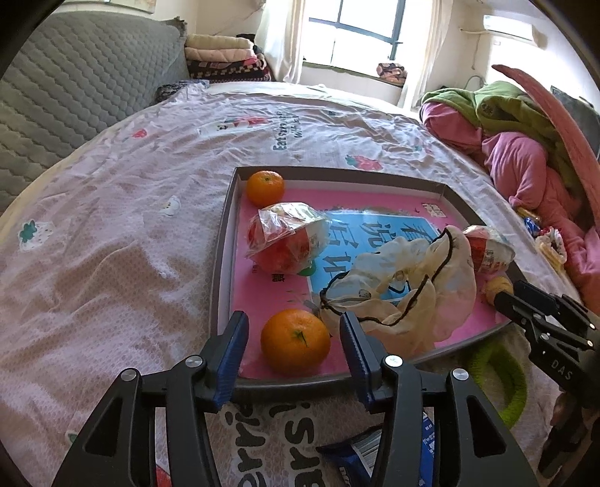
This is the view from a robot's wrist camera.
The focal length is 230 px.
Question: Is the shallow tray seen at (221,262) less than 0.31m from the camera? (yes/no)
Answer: Yes

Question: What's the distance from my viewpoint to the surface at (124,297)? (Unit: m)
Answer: In camera coordinates, the surface at (124,297) has a depth of 0.146m.

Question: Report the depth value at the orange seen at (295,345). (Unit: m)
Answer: The orange seen at (295,345) is at a depth of 0.112m.

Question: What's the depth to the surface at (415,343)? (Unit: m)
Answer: From the viewpoint of this photo, the surface at (415,343) is 0.114m away.

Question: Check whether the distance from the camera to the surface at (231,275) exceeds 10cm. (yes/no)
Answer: Yes

